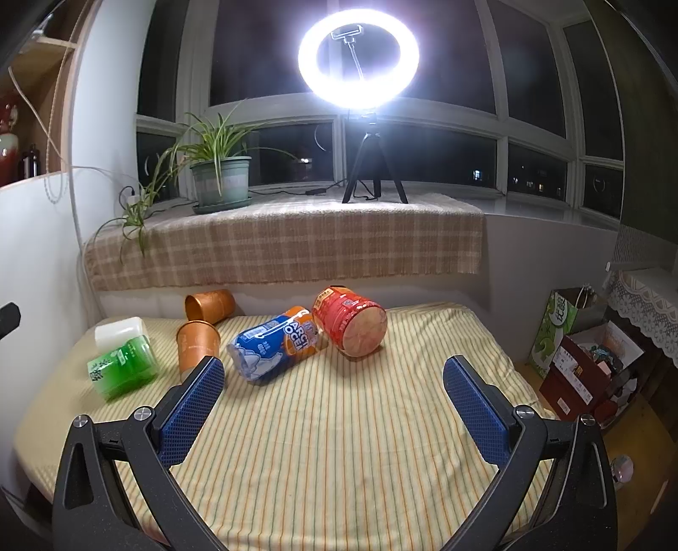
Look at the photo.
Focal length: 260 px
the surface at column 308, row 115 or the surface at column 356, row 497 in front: the surface at column 356, row 497
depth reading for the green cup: 10.6 in
